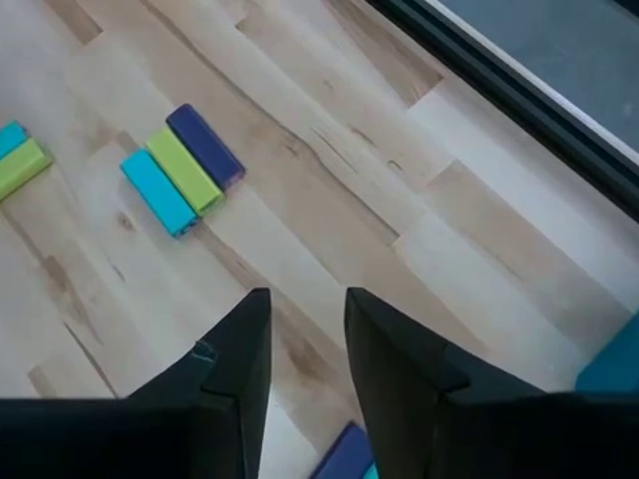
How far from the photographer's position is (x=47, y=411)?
0.106ft

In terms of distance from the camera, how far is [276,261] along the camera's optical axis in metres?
0.321

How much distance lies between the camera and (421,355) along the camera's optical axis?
2.84 inches

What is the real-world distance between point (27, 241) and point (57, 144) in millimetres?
87

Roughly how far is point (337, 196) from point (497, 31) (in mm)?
1273

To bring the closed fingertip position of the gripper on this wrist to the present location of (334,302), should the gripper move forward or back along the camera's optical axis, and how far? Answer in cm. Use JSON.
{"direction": "forward", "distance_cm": 20.4}

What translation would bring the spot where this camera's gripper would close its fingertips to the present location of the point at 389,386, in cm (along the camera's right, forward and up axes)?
(1.3, -3.0, -0.9)

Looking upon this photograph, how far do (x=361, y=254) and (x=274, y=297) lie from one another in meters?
0.071

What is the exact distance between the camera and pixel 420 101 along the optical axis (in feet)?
1.152

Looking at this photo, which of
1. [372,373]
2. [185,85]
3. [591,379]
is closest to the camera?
[372,373]

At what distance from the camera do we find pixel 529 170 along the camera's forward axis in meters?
0.335

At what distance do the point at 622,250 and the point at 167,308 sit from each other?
12.85 inches

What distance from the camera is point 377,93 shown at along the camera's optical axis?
35.4cm

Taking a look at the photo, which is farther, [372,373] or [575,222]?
[575,222]

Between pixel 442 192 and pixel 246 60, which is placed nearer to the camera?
pixel 442 192

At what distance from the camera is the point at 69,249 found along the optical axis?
1.068ft

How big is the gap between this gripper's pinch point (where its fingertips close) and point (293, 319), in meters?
0.206

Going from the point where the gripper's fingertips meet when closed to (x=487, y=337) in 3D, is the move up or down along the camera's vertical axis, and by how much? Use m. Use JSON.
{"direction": "down", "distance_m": 0.049}

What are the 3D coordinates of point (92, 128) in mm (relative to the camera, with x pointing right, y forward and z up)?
(-194, 351, 95)

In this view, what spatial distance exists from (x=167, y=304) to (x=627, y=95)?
1436 mm

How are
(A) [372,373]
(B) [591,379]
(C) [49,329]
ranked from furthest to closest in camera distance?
(C) [49,329], (B) [591,379], (A) [372,373]

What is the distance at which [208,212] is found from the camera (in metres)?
0.330

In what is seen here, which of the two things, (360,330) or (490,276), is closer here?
(360,330)

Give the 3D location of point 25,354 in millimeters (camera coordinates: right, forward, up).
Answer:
(-222, 306, -88)

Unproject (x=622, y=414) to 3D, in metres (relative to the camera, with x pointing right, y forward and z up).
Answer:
(0.025, 0.038, -0.014)

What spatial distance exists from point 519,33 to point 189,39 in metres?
1.275

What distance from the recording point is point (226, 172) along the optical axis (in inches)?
12.78
